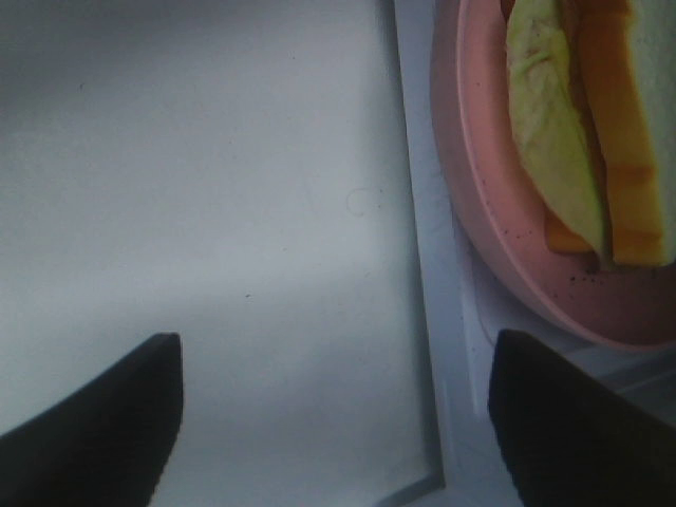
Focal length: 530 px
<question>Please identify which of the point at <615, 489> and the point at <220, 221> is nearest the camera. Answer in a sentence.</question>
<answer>I'd say the point at <615, 489>.</answer>
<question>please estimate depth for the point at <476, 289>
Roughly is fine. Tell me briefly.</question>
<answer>Roughly 22 cm from the viewpoint.</answer>
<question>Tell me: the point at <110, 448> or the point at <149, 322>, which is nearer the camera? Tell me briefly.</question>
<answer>The point at <110, 448>, I think.</answer>
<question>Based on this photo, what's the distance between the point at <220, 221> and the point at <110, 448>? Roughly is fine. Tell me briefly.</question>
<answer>roughly 15 cm</answer>
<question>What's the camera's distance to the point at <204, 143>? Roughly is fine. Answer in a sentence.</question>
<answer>It's about 22 cm away.</answer>
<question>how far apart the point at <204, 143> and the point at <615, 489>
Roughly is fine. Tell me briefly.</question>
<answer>Close to 19 cm.</answer>
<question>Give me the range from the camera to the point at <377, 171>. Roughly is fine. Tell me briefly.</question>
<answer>26 cm, roughly.</answer>
